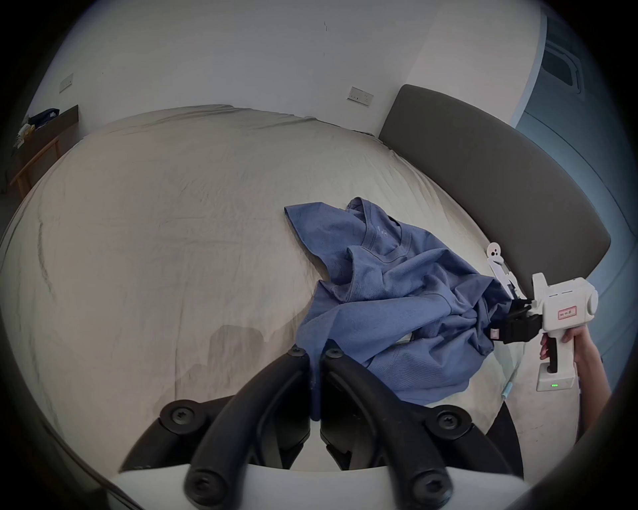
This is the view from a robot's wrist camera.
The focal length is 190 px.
### Which is at a greater distance from the camera, pixel x=193, y=111 or pixel x=328, y=214?
Pixel x=193, y=111

### Which one is farther, camera-wise: pixel x=442, y=219 or pixel x=372, y=271?
Pixel x=442, y=219

### how much further is pixel x=408, y=186 than pixel x=298, y=378 from the cam
21.7 inches

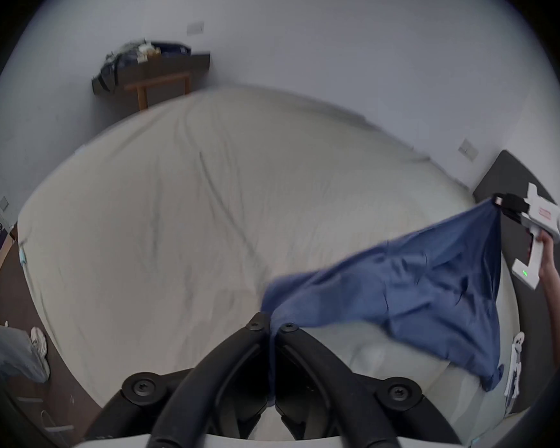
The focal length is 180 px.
### Which is at a greater distance from the camera, pixel x=210, y=290 or pixel x=174, y=320?
Pixel x=210, y=290

### Which one is farther, camera-wise: pixel x=153, y=97 or pixel x=113, y=250?
Pixel x=153, y=97

